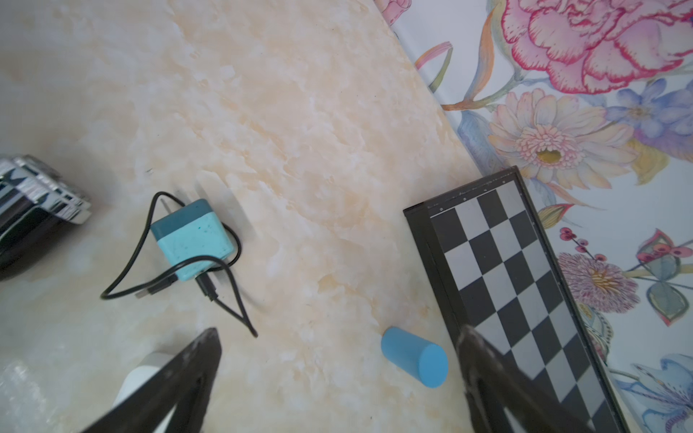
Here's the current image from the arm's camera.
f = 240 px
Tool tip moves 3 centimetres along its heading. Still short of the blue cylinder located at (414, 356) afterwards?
Yes
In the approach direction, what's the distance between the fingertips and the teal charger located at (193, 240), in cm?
8.4 centimetres
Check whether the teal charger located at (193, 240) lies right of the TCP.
No
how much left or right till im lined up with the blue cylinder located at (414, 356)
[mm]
61 millimetres right
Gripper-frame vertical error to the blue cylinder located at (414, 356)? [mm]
101 millimetres down
